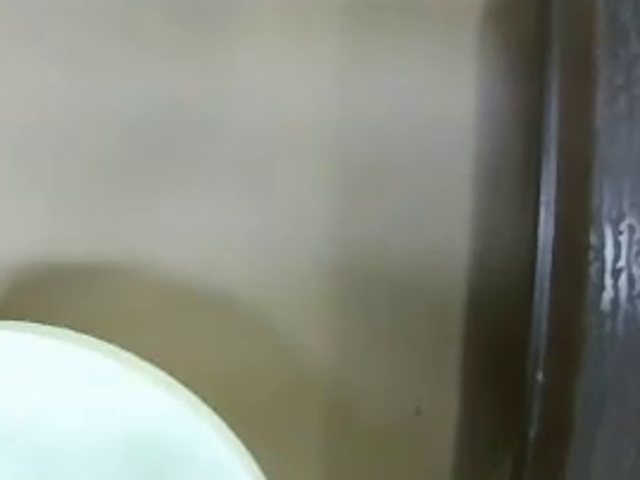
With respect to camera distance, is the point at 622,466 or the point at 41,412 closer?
the point at 41,412

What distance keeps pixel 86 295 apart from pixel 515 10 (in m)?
0.112

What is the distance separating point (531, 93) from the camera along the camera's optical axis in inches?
7.10

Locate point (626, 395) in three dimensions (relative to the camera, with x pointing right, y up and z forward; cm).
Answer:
(7.0, -3.4, 18.5)

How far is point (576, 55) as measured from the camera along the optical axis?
0.176m

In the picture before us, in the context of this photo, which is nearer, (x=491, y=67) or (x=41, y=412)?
(x=41, y=412)

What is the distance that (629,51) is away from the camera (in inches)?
6.98

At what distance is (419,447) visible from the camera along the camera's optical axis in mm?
189

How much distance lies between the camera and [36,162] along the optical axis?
182mm

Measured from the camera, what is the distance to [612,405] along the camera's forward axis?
0.609 ft

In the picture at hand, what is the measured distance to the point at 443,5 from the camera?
17.8cm

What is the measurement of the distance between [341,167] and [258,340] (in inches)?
1.64

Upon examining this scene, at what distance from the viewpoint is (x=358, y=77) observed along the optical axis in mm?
180

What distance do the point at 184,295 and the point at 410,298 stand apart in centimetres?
4.9

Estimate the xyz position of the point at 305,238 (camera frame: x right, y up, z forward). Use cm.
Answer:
(-0.3, 0.0, 18.4)

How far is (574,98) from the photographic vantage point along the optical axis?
0.578ft

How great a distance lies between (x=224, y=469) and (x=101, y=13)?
3.98 inches

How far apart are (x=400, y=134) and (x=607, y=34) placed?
0.167ft

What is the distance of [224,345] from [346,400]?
29 mm

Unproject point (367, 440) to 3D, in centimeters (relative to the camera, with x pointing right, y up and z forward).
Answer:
(1.1, -4.4, 18.9)
